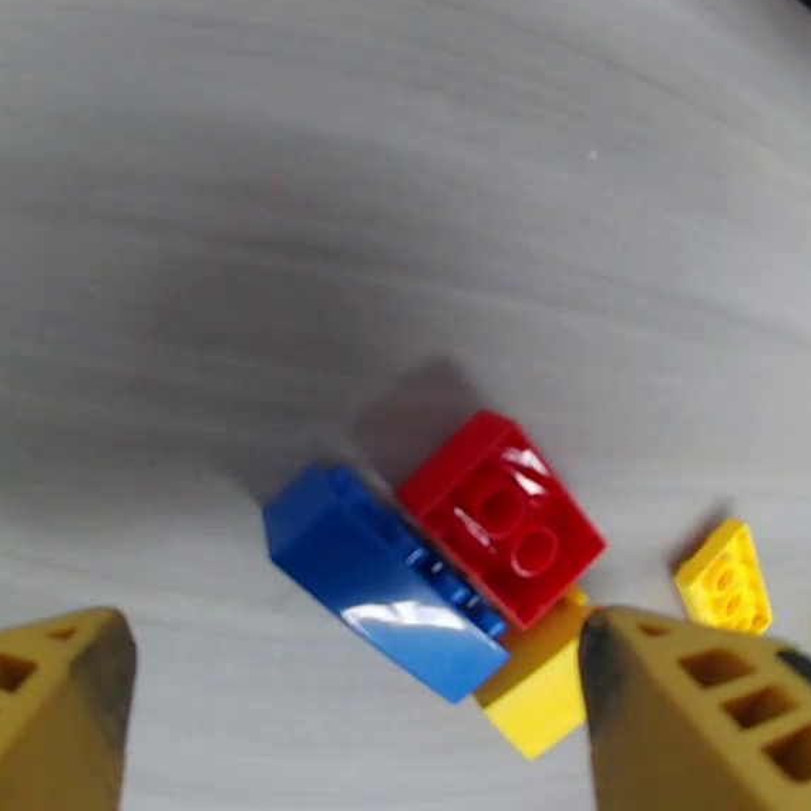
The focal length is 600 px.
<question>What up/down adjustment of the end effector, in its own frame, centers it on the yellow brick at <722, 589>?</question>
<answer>Down by 6.5 cm.</answer>
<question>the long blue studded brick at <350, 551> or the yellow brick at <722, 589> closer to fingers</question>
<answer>The long blue studded brick.</answer>
